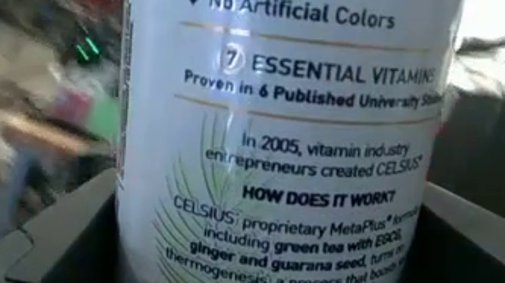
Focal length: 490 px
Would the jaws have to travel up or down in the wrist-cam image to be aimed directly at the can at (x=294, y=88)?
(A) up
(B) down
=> A
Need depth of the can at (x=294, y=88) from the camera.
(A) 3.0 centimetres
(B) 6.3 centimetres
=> B
